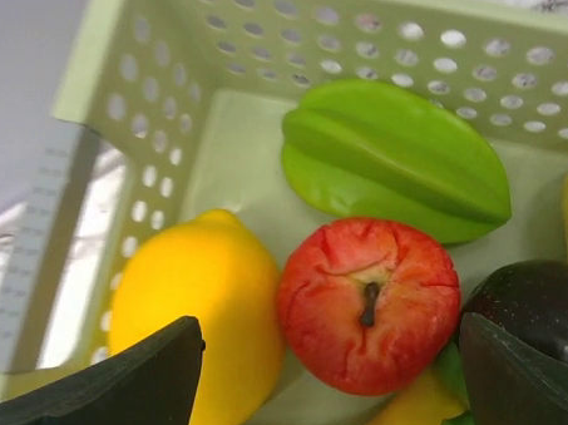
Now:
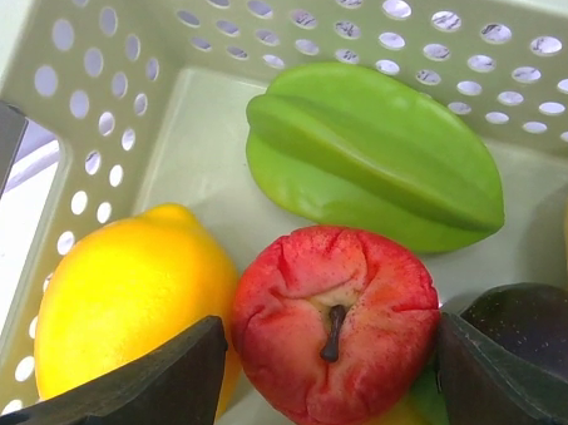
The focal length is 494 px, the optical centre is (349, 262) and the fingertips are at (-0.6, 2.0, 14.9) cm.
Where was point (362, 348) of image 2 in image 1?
[395, 316]
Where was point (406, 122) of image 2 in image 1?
[422, 128]
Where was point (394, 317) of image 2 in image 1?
[422, 291]
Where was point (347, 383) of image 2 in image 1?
[382, 345]
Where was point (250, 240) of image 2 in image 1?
[285, 239]
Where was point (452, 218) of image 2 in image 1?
[465, 211]
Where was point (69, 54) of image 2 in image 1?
[133, 83]
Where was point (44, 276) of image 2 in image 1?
[112, 276]
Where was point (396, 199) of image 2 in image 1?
[417, 196]
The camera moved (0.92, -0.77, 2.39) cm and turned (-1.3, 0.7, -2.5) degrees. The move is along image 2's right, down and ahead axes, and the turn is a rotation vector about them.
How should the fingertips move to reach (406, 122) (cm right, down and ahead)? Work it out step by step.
In image 1: (422, 128)
Lens distortion: small
Without the rotation = (422, 128) rotated by (1.3, -0.7, 2.5) degrees = (422, 119)
Shift in x = 422 - 406 = 16 px
Pixels from centre = 422 - 349 = 73 px
Depth = (focal length * move right - pixels from centre * move ahead) / shift = (494 * 0.92 - 73 * 2.39) / 16 = (454.48 - 174.47) / 16 = 280.01 / 16 = 17.5 cm
Right of the camera = (x - centre x) * depth / focal length = (406 - 349) * 17.5 / 494 = 2.0 cm
Down from the camera = (y - centre y) * depth / focal length = (122 - 262) * 17.5 / 494 = -5.0 cm
From the fingertips = (right, down, depth) - fingertips = (2.0, -5.0, 17.5) - (-0.6, 2.0, 14.9) = (2.6, -7.0, 2.6) cm
Between the fingers? no
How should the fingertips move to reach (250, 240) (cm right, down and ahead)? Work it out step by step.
In image 1: (285, 239)
Lens distortion: small
Without the rotation = (285, 239) rotated by (1.3, -0.7, 2.5) degrees = (280, 225)
Shift in x = 280 - 250 = 30 px
Pixels from centre = 280 - 349 = -69 px
Depth = (focal length * move right - pixels from centre * move ahead) / shift = (494 * 0.92 - (-69) * 2.39) / 30 = (454.48 - (-164.91)) / 30 = 619.39 / 30 = 20.6 cm
Right of the camera = (x - centre x) * depth / focal length = (250 - 349) * 20.6 / 494 = -4.1 cm
Down from the camera = (y - centre y) * depth / focal length = (240 - 262) * 20.6 / 494 = -0.9 cm
From the fingertips = (right, down, depth) - fingertips = (-4.1, -0.9, 20.6) - (-0.6, 2.0, 14.9) = (-3.5, -2.9, 5.7) cm
Between the fingers? no
